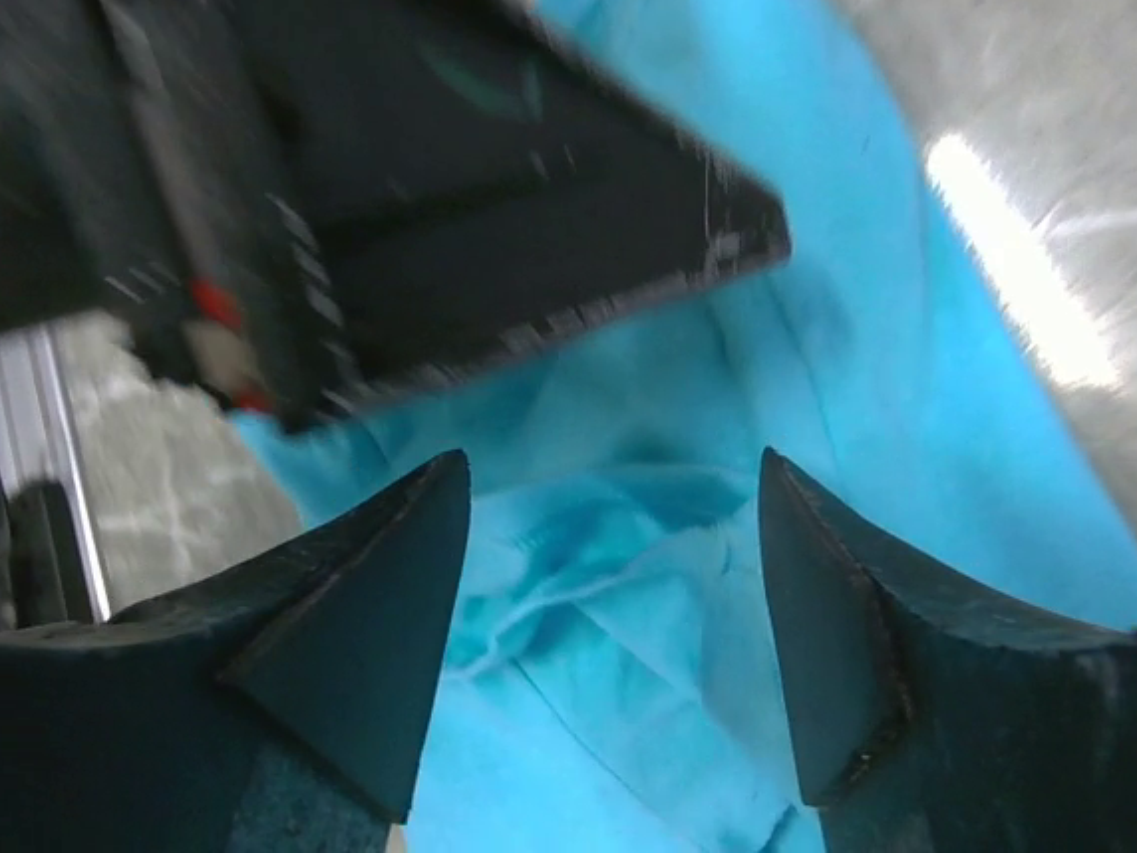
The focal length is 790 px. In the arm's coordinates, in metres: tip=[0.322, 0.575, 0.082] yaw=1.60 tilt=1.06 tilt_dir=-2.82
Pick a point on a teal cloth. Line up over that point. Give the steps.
Teal cloth: pixel (611, 718)
Spot straight below the gripper: (699, 467)
Offset right in the image ≈ -0.031 m
Offset up in the image ≈ -0.065 m
Image right, in the arm's axes = (cos(yaw), sin(yaw)) = (cos(1.60), sin(1.60)) = (-0.029, 1.000)
Image up, in the arm's axes = (-sin(yaw), cos(yaw)) = (-1.000, -0.029)
Move = offset right × image right + offset up × image up = -0.031 × (-0.029, 1.000) + (-0.065) × (-1.000, -0.029) = (0.066, -0.029) m
Goal = tip + move = (0.322, 0.575) + (0.066, -0.029) = (0.388, 0.546) m
Length of the move = √(0.066² + (-0.029)²) = 0.072 m
Lined up before the move (within 0.02 m)? 0.072 ≥ 0.02, so no
